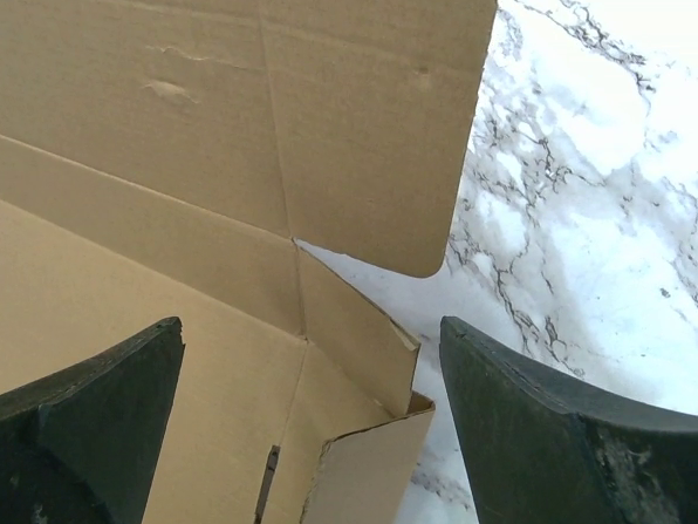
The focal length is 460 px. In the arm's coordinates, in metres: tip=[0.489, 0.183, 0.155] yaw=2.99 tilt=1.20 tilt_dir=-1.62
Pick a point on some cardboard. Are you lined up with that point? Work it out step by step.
Cardboard: at (150, 136)
Spot straight below the gripper: (342, 347)
Gap right in the image ≈ -0.057 m
Gap up in the image ≈ 0.072 m
Image right, in the arm's axes = (cos(yaw), sin(yaw)) = (cos(2.99), sin(2.99)) = (-0.989, 0.151)
Image up, in the arm's axes = (-sin(yaw), cos(yaw)) = (-0.151, -0.989)
Move = gap right * image right + gap up * image up = -0.057 * (-0.989, 0.151) + 0.072 * (-0.151, -0.989) = (0.046, -0.080) m
New position = tip + move = (0.489, 0.183) + (0.046, -0.080) = (0.535, 0.103) m
Length of the move = sqrt(0.046^2 + (-0.080)^2) = 0.092 m
Lined up (within 0.02 m)? 0.092 >= 0.02, so no
